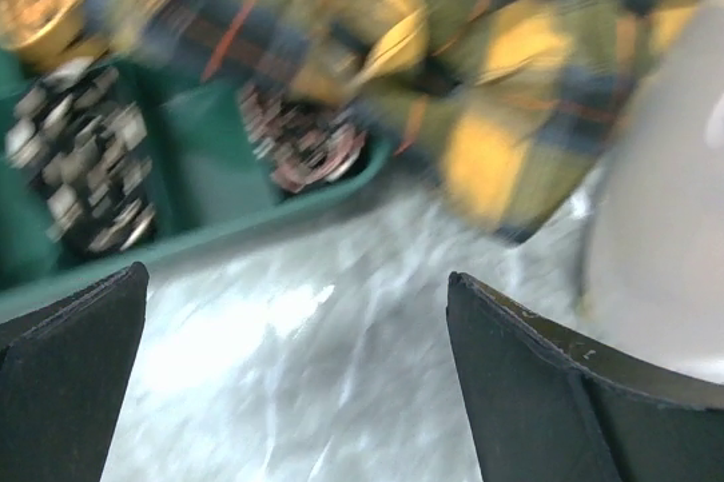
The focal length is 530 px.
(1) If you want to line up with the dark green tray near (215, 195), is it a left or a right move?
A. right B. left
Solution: B
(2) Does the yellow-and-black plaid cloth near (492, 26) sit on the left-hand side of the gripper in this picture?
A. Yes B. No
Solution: B
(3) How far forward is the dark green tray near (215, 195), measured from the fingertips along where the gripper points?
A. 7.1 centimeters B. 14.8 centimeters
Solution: B
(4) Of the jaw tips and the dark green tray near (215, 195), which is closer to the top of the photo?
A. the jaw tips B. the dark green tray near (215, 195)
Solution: B
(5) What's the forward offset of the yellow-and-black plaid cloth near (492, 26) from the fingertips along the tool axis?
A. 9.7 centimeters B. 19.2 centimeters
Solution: B
